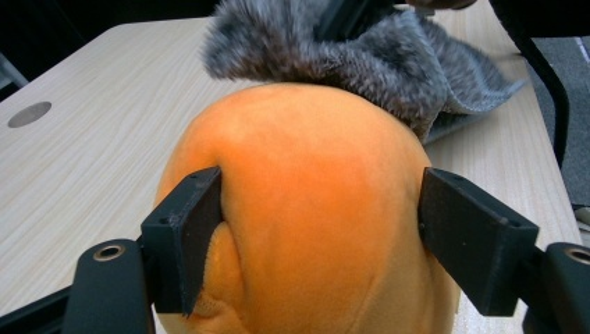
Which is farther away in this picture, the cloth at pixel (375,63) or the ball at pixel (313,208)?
cloth

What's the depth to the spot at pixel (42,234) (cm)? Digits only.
22.5

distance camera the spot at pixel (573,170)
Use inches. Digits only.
35.4

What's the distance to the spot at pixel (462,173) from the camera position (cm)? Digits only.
19.4

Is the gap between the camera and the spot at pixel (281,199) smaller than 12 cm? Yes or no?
yes

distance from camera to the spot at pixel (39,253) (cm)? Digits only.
21.4

